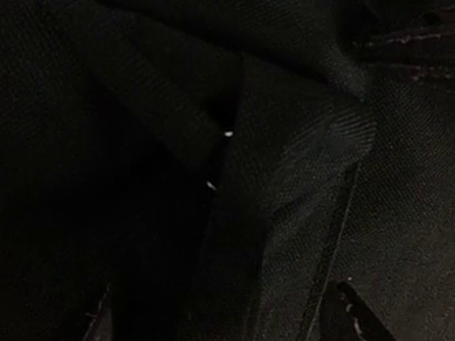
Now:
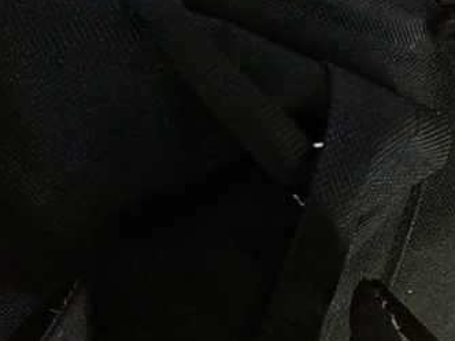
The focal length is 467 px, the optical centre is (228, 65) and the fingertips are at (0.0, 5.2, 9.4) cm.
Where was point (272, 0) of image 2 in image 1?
out of view
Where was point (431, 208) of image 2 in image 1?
[365, 196]
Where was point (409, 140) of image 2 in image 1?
[326, 127]
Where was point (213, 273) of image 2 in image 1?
[137, 253]
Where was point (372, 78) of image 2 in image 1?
[290, 66]
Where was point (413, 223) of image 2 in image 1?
[348, 211]
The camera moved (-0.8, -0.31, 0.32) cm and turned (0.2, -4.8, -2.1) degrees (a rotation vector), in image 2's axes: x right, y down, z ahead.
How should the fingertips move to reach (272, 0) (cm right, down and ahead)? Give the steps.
In image 1: out of view, so can't triangulate
Depth by eye ≈ 10.9 cm
Right of the camera = (x - centre x) · depth / focal length = (272 - 228) · 10.9 / 467 = 1.0 cm
Down from the camera = (y - centre y) · depth / focal length = (0 - 65) · 10.9 / 467 = -1.5 cm
Offset = (right, down, depth) - fingertips = (1.0, -1.5, 10.9) - (0.0, 5.2, 9.4) = (1.0, -6.7, 1.5) cm
Would closing now pinch that exact spot? no
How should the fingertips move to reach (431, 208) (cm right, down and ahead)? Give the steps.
In image 1: (365, 196)
Lens distortion: too large to triangulate
Depth by eye ≈ 12.3 cm
Right of the camera ≈ 5.9 cm
Down from the camera ≈ 4.2 cm
Offset = (right, down, depth) - fingertips = (5.9, 4.2, 12.3) - (0.0, 5.2, 9.4) = (5.9, -1.0, 2.9) cm
Would closing now pinch that exact spot? no
